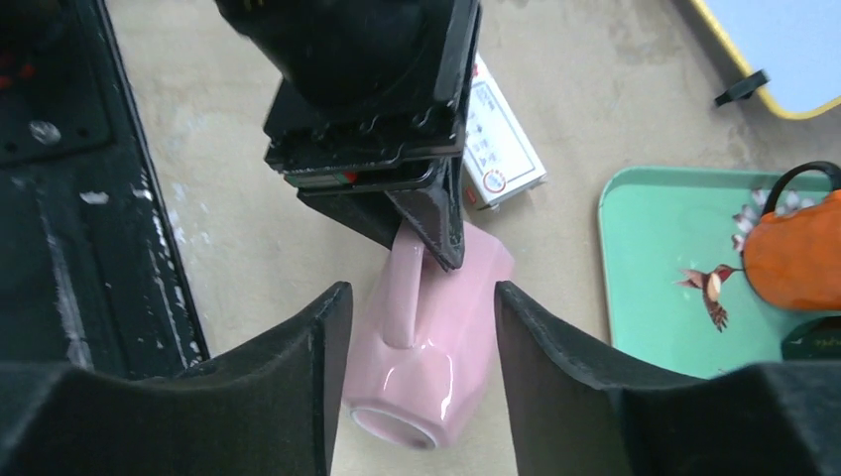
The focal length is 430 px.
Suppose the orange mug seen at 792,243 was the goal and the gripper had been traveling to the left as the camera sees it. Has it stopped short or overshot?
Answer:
Overshot
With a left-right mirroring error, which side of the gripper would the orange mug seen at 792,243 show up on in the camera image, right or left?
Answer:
Left
